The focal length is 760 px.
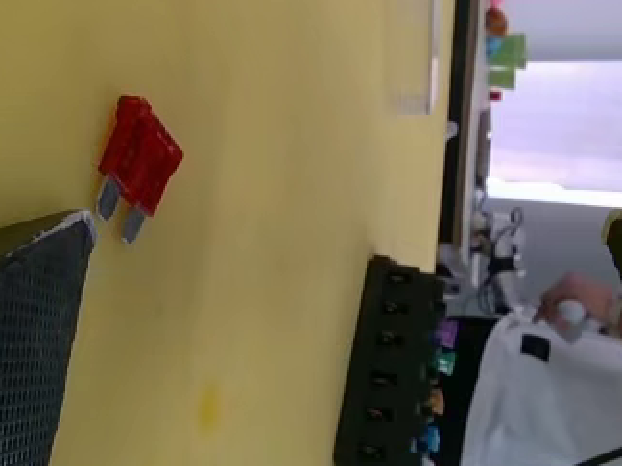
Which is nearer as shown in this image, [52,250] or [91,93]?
[52,250]

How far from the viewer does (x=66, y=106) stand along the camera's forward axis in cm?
10.0

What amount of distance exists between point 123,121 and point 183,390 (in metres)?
0.059

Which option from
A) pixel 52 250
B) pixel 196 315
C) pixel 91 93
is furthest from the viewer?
pixel 196 315

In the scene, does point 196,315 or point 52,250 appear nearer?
point 52,250

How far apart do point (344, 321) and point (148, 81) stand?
0.207m

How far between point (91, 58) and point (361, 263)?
25.1 cm

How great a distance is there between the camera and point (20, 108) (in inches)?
3.56

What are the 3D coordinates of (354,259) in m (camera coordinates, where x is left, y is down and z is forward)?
(-0.018, 0.011, 0.324)

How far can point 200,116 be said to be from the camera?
142 mm

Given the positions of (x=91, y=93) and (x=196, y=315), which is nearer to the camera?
(x=91, y=93)

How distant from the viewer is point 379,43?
0.340 metres

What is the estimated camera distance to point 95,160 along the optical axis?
0.108 meters

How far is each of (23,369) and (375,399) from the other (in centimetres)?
25.9

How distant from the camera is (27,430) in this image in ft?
0.247

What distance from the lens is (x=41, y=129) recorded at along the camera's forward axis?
95mm

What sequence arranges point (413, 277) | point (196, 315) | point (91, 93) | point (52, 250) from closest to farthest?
1. point (52, 250)
2. point (91, 93)
3. point (196, 315)
4. point (413, 277)

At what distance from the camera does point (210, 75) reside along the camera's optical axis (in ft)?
0.475

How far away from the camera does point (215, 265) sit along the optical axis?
0.519 feet

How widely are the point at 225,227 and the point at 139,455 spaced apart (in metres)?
0.051

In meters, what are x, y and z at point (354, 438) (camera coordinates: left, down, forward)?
(-0.017, 0.082, 0.312)

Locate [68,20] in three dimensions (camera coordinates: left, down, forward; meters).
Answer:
(0.033, -0.029, 0.097)
